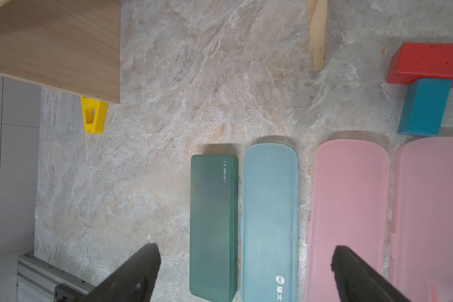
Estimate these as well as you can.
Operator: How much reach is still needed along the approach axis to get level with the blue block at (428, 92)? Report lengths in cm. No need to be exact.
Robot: About 12 cm.
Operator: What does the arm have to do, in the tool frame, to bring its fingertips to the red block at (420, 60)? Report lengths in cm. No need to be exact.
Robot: Right: 17 cm, then up: 8 cm, then forward: 13 cm.
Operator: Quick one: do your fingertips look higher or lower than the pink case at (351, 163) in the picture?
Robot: Lower.
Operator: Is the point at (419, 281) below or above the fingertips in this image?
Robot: Below.
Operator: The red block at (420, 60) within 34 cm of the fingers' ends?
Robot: Yes.
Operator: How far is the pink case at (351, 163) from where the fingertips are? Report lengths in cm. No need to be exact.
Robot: About 18 cm.
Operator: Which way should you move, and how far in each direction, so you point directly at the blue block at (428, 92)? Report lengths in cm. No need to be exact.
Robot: Right: 18 cm, then up: 5 cm.
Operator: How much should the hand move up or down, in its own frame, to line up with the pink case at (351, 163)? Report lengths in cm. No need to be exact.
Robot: Down: 3 cm.
